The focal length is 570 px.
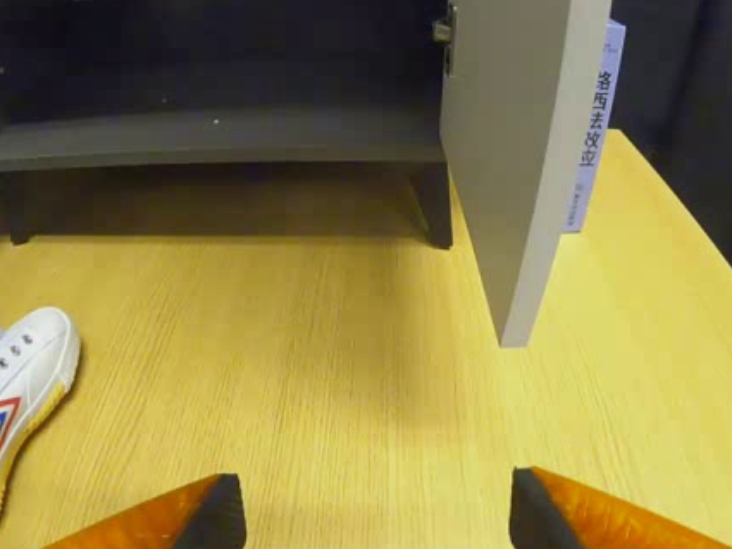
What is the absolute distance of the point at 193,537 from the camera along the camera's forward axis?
0.364 ft

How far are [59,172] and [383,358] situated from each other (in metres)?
0.55

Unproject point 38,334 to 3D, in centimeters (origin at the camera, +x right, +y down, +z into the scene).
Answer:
(-25.5, 5.7, 37.2)

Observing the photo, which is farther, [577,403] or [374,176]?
[374,176]

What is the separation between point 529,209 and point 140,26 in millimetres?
681

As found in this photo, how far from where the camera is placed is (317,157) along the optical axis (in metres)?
0.46

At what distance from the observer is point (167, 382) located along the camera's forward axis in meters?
0.41

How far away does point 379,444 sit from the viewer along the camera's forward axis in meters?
0.37

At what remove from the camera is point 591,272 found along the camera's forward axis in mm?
518

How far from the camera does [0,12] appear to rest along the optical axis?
44.3cm

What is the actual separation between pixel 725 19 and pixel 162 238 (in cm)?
100.6

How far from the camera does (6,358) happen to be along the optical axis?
0.34 m

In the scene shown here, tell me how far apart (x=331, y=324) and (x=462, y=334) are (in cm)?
11.0

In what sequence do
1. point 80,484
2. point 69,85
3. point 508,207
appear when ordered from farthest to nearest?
point 69,85
point 80,484
point 508,207

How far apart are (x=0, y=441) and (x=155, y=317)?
0.640 ft

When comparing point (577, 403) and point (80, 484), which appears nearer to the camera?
point (80, 484)

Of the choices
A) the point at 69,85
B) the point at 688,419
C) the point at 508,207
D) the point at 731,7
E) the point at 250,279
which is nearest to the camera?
the point at 508,207

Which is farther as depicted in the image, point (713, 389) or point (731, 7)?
point (731, 7)

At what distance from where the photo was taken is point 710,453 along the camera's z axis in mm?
343

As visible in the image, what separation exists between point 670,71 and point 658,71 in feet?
0.10

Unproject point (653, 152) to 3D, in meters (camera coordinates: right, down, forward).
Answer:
(0.599, -0.280, 1.004)

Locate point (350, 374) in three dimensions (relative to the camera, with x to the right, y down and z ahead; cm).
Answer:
(-1.2, 8.8, 41.9)

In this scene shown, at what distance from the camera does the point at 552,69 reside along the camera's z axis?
0.19m
